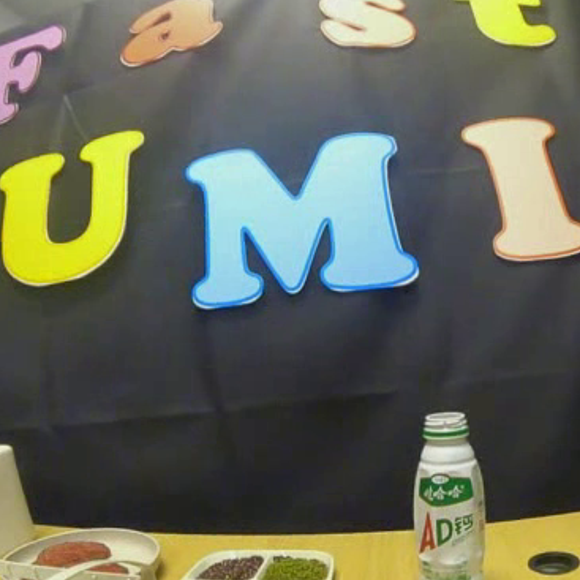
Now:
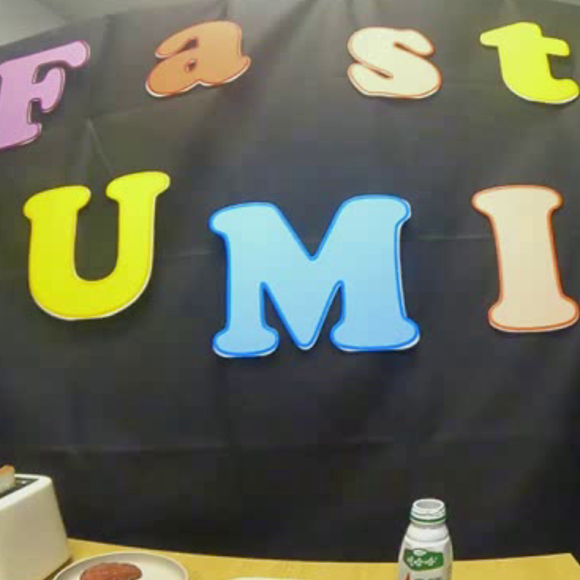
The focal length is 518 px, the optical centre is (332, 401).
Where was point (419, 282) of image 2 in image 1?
[413, 215]
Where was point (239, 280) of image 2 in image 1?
[218, 226]
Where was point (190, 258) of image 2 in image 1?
[167, 211]
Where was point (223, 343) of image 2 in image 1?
[203, 294]
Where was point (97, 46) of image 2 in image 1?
[72, 29]
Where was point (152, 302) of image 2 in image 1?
[127, 260]
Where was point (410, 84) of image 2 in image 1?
[384, 35]
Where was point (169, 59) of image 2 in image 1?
[144, 33]
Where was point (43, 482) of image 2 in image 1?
[1, 449]
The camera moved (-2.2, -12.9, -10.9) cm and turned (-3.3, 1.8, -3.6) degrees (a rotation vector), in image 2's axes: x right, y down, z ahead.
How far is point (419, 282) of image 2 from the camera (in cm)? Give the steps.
In image 1: (413, 215)
Lens distortion: too large to triangulate
Depth by eye ≈ 81.9 cm
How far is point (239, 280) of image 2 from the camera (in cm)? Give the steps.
In image 1: (218, 226)
Lens distortion: too large to triangulate
Depth by eye ≈ 82.3 cm
